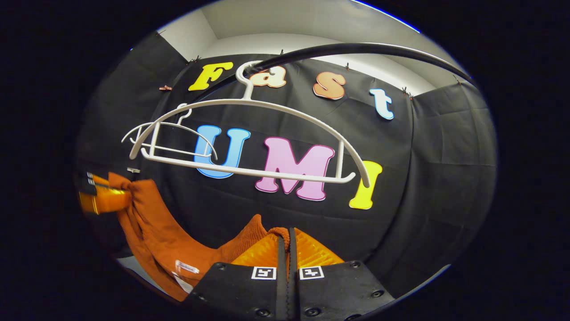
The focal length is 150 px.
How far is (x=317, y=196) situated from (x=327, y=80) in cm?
77.0

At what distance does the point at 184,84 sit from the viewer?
68.5 cm

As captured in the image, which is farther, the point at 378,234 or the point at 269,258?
the point at 378,234

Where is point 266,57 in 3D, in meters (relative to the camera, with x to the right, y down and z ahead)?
(-0.135, -0.852, 0.735)

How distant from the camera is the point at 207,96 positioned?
0.688 meters

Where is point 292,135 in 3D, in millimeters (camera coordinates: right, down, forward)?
(31, -159, 680)

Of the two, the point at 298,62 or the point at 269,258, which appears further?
the point at 298,62

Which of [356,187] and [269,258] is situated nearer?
[269,258]

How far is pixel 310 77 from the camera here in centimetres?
71.8

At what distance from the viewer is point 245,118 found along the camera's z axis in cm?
68.5

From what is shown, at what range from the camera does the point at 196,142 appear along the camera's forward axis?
695 millimetres

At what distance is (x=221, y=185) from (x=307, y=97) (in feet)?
2.247

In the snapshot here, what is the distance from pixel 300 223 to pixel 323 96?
76.4 cm

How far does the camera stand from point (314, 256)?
0.079m

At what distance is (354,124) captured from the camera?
686mm

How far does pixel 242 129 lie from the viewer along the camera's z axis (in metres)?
0.673

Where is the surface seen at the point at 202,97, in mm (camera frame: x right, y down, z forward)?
(-199, -180, 262)

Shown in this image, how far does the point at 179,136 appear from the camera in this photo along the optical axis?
690mm

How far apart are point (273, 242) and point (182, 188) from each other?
0.761 meters

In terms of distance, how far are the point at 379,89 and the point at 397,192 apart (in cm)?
79.8

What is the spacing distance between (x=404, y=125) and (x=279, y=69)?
941 millimetres
